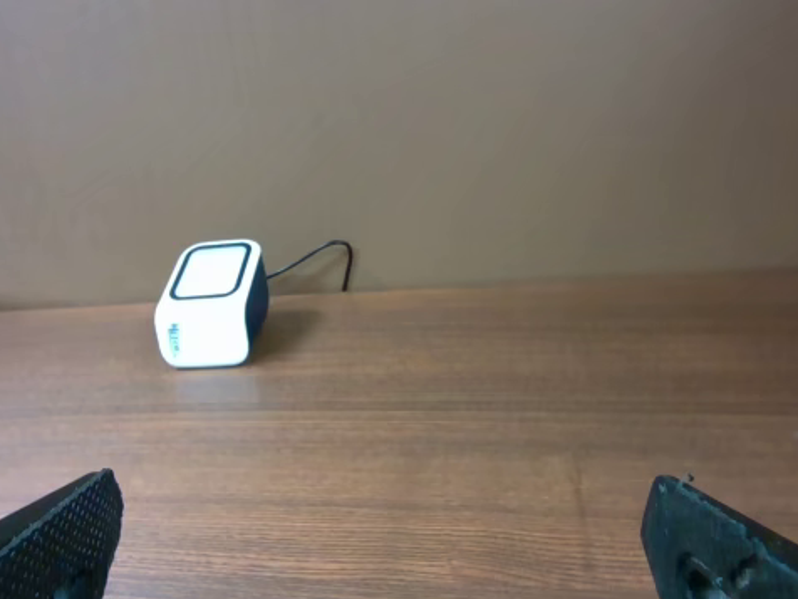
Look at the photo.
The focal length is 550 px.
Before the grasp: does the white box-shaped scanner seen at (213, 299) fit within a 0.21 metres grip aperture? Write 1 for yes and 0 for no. 1
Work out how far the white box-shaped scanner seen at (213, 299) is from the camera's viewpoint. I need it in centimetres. 50.4 centimetres
